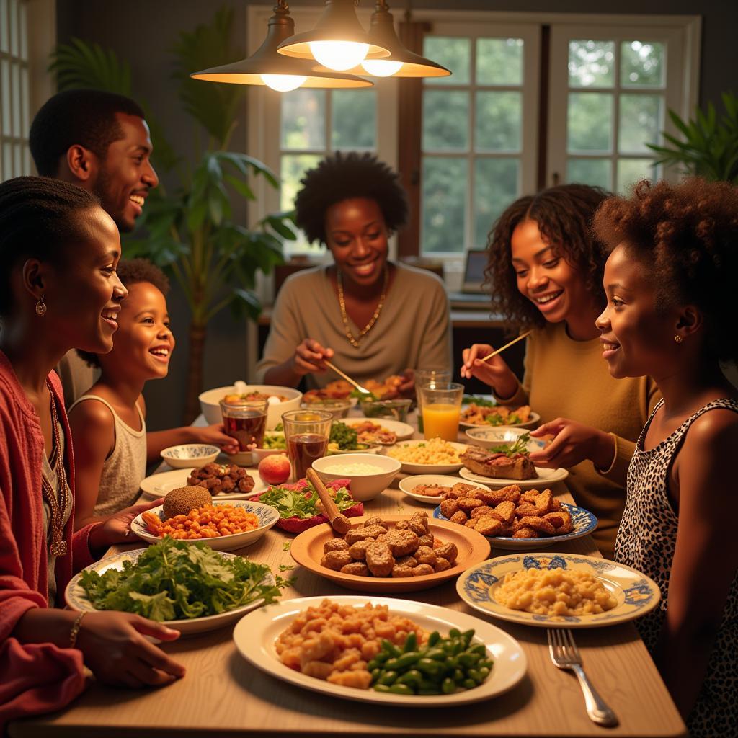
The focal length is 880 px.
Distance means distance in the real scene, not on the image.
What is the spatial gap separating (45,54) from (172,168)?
918 millimetres

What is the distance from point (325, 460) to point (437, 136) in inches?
156

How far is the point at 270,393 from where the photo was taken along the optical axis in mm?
2770

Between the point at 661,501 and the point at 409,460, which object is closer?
the point at 661,501

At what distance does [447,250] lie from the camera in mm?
5758

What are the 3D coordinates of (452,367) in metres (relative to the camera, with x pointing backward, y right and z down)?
(-3.63, 0.34, -0.01)

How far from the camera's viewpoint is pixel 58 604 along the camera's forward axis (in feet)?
5.59

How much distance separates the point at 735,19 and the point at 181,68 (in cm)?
339

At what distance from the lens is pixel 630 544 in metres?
1.70

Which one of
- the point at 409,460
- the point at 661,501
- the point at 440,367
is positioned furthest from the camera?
the point at 440,367

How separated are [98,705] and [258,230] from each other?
15.2 ft

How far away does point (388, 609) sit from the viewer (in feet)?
4.21

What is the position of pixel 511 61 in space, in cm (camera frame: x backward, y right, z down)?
(-550, 89, -193)

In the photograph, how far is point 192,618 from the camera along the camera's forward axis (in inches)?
49.7

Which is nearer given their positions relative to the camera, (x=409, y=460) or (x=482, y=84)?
(x=409, y=460)

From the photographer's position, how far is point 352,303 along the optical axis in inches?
144

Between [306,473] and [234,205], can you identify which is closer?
[306,473]

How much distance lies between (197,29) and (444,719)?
15.6ft

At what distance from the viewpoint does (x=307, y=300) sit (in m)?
3.63

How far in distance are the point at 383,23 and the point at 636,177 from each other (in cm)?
407

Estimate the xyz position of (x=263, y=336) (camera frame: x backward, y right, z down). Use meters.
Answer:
(-5.43, -0.65, -0.20)

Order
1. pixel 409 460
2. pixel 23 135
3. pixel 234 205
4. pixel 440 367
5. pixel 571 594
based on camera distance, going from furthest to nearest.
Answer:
pixel 234 205 > pixel 23 135 > pixel 440 367 > pixel 409 460 > pixel 571 594

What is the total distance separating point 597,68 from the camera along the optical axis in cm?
554
